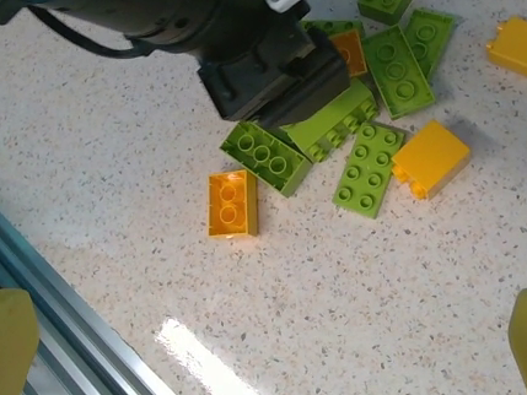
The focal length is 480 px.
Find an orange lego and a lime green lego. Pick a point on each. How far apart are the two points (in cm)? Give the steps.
Orange lego: at (231, 190), depth ≈ 36.4 cm
Lime green lego: at (264, 155), depth ≈ 36.5 cm
Gap across the image ≈ 3.7 cm
Depth gap = 36.5 - 36.4 = 0.1 cm
Distance = √(gap across the image² + depth gap²) = √(3.7² + 0.1²) = 3.7 cm
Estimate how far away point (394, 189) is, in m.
0.34
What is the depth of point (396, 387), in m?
0.30
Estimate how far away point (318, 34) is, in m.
0.26
